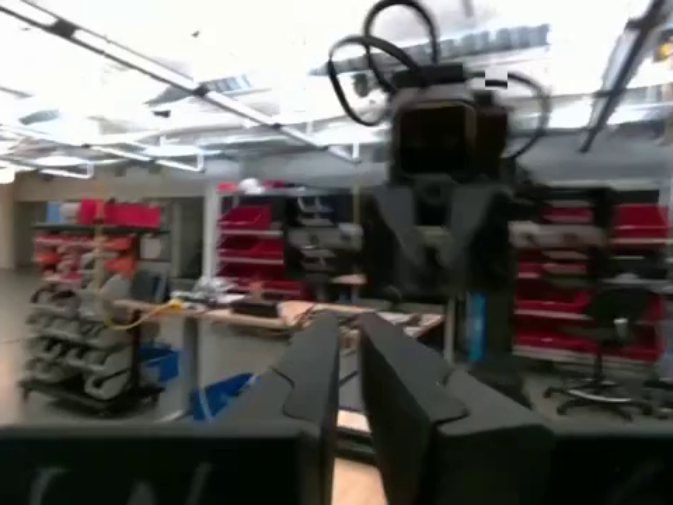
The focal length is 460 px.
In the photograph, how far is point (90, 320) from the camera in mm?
2836

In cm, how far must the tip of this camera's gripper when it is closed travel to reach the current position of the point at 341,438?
69.1

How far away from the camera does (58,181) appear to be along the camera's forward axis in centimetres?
521.4

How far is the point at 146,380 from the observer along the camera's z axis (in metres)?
3.152

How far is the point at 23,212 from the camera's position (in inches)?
200.07

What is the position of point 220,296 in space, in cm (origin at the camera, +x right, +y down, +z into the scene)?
(-71.3, 27.2, 275.5)

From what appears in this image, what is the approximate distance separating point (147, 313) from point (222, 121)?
3008 mm

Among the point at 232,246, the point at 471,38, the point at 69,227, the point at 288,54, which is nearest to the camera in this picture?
the point at 69,227

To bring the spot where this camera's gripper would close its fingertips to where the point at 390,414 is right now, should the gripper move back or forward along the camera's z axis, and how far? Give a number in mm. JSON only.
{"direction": "back", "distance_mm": 28}

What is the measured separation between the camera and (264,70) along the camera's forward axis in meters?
4.065

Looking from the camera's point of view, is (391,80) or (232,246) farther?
(232,246)

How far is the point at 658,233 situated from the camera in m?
3.841

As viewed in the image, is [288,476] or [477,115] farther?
[477,115]

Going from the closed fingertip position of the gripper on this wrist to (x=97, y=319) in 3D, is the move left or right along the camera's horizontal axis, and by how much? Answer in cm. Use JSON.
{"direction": "left", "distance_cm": 150.0}

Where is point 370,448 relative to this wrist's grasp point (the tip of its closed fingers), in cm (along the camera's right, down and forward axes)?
(4.9, 28.4, 59.5)

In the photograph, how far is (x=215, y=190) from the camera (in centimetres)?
538.6

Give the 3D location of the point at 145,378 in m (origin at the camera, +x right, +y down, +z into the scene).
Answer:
(-1.370, 0.898, 3.152)

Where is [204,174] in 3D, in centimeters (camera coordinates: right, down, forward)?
(-160.3, -93.9, 540.1)

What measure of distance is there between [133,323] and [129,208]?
76.6 centimetres

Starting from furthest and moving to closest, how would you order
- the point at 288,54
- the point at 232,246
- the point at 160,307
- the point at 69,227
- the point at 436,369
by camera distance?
the point at 232,246
the point at 288,54
the point at 69,227
the point at 160,307
the point at 436,369

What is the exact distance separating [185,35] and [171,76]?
459 millimetres

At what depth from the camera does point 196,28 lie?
3.444m

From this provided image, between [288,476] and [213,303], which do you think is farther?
[213,303]

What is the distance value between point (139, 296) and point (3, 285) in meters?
3.212

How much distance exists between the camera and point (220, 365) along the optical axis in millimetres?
3731

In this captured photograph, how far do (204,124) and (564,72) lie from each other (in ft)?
11.723

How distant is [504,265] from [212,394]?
9.582ft
